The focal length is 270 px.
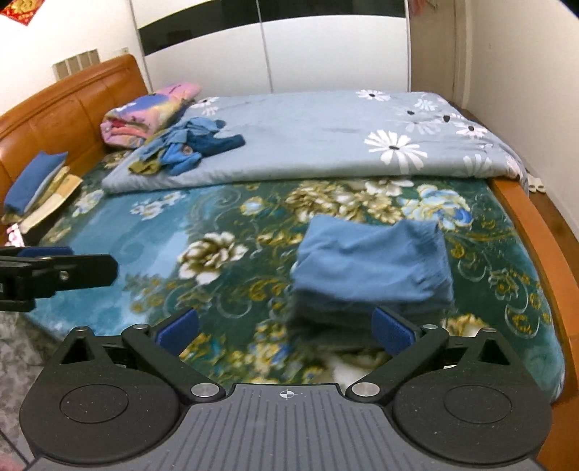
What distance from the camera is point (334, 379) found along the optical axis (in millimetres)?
380

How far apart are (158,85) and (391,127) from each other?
2.106m

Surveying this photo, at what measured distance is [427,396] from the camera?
0.051 m

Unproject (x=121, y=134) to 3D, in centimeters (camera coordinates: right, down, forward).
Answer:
(-101.8, -70.2, 133.0)

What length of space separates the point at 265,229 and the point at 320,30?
1728 millimetres

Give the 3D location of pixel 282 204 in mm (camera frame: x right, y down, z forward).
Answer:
(-12, -119, 717)

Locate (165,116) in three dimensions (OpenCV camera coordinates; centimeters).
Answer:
(-75.4, -82.2, 141.1)

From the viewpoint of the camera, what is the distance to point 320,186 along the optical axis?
0.752 m

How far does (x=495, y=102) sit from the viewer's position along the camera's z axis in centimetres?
183.4

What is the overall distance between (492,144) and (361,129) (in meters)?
0.493

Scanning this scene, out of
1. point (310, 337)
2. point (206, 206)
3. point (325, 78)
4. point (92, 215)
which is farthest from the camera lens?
point (325, 78)

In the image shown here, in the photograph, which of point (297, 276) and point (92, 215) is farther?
point (92, 215)

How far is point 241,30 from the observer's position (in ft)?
4.997

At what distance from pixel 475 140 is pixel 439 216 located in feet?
1.416

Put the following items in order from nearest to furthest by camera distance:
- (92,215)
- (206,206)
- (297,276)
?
(297,276) → (206,206) → (92,215)

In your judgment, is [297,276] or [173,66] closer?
[297,276]

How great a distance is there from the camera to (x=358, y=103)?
1.218 metres

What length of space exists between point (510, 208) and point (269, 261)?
0.682 meters

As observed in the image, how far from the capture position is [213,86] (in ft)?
6.191

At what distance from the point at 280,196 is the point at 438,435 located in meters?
0.728

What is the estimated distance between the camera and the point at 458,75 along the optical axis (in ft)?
7.911

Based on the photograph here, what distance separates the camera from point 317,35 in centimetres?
148.3

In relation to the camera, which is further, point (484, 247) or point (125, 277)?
point (125, 277)
